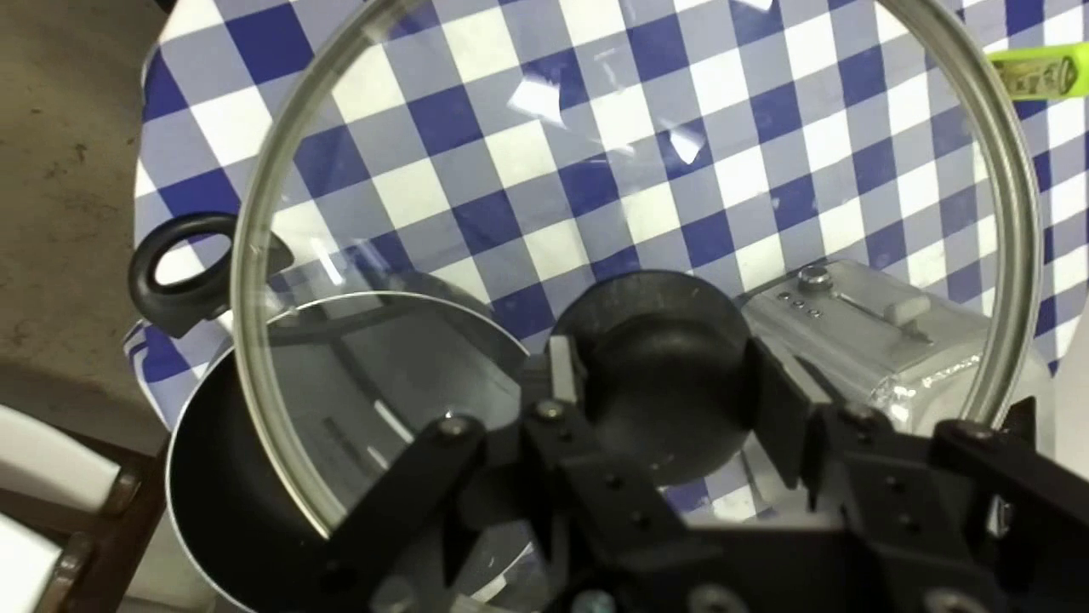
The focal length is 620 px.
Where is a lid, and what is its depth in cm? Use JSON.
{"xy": [527, 147], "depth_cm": 47.3}
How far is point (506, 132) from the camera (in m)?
0.466
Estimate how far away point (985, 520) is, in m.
0.116
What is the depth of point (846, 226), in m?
0.565
